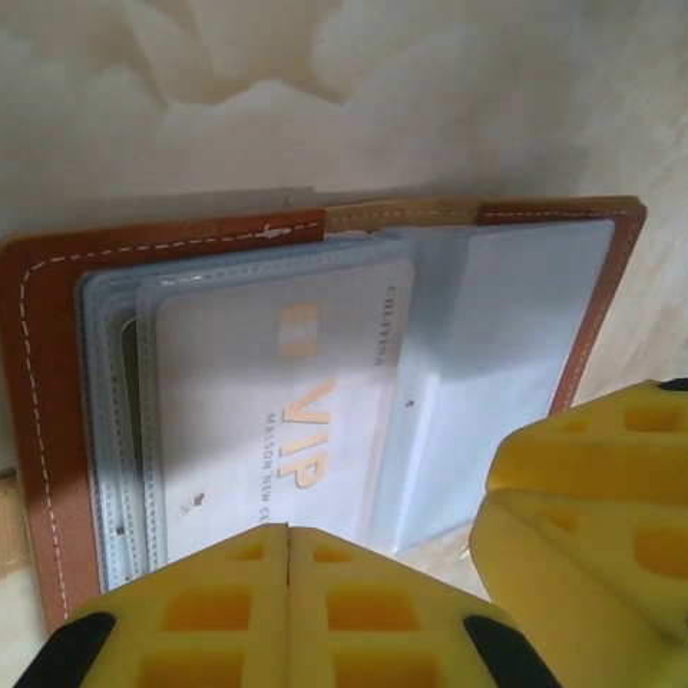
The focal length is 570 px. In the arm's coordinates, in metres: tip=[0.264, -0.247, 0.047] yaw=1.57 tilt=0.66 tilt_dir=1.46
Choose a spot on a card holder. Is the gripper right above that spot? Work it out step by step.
Card holder: pixel (29, 373)
Going straight down, the gripper lands at: (218, 479)
Offset right in the picture: about -0.027 m
Offset up in the picture: about 0.031 m
Picture right, in the arm's axes = (cos(yaw), sin(yaw)) = (cos(1.57), sin(1.57)) = (0.001, 1.000)
Picture up, in the arm's axes = (-sin(yaw), cos(yaw)) = (-1.000, 0.001)
Move = offset right * picture right + offset up * picture up = -0.027 * (0.001, 1.000) + 0.031 * (-1.000, 0.001) = (-0.031, -0.027) m
New position = tip + move = (0.264, -0.247) + (-0.031, -0.027) = (0.233, -0.274) m
Distance to move = sqrt((-0.031)^2 + (-0.027)^2) = 0.041 m
Lined up (within 0.02 m)? 0.041 >= 0.02, so no
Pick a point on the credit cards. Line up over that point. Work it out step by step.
Credit cards: pixel (122, 432)
Going straight down, the gripper lands at: (218, 479)
Offset right in the picture: about -0.016 m
Offset up in the picture: about 0.016 m
Picture right, in the arm's axes = (cos(yaw), sin(yaw)) = (cos(1.57), sin(1.57)) = (0.001, 1.000)
Picture up, in the arm's axes = (-sin(yaw), cos(yaw)) = (-1.000, 0.001)
Move = offset right * picture right + offset up * picture up = -0.016 * (0.001, 1.000) + 0.016 * (-1.000, 0.001) = (-0.016, -0.016) m
New position = tip + move = (0.264, -0.247) + (-0.016, -0.016) = (0.248, -0.263) m
Distance to move = sqrt((-0.016)^2 + (-0.016)^2) = 0.023 m
Already lined up (within 0.02 m)? 0.023 >= 0.02, so no
